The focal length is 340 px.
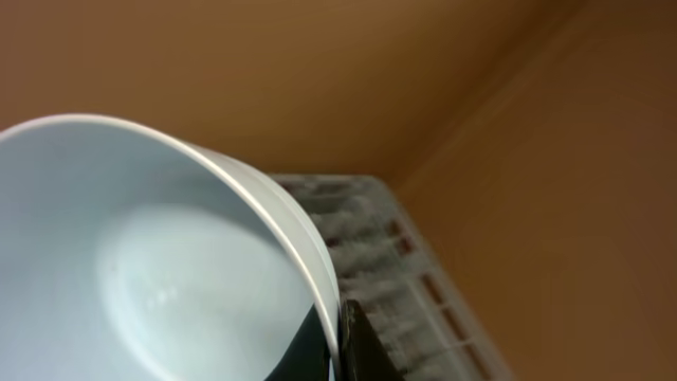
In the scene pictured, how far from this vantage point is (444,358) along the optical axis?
45.1 cm

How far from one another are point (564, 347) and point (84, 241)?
0.575m

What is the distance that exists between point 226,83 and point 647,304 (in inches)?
21.41

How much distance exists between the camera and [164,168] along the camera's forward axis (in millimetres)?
120

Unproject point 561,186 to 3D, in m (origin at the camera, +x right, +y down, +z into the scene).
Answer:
(0.328, -0.004, 0.493)

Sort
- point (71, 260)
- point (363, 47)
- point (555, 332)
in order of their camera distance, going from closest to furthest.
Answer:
1. point (71, 260)
2. point (363, 47)
3. point (555, 332)

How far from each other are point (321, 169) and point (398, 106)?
13.5cm

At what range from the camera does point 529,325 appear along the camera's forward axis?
0.508m

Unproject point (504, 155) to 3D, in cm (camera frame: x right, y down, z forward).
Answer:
(27.0, -5.5, 54.5)

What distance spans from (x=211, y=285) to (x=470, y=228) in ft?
1.728

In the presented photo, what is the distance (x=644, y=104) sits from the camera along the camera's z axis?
0.427 meters

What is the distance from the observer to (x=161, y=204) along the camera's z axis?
133 millimetres

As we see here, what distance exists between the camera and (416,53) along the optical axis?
0.375 meters

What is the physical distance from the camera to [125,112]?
262mm

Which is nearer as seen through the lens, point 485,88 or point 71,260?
point 71,260

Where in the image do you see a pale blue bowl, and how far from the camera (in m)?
(160, 266), 0.141 m

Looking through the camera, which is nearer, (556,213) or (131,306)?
(131,306)

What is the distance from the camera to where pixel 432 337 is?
1.523 feet
